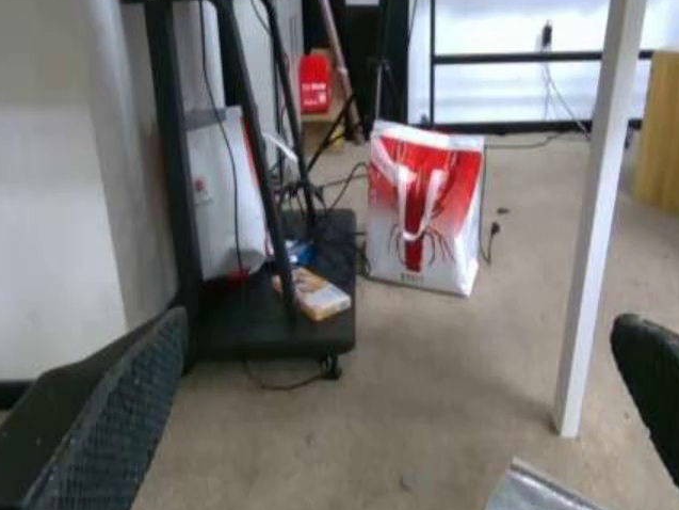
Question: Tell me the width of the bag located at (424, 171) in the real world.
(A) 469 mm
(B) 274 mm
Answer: B

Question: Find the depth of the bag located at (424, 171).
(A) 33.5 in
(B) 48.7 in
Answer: B

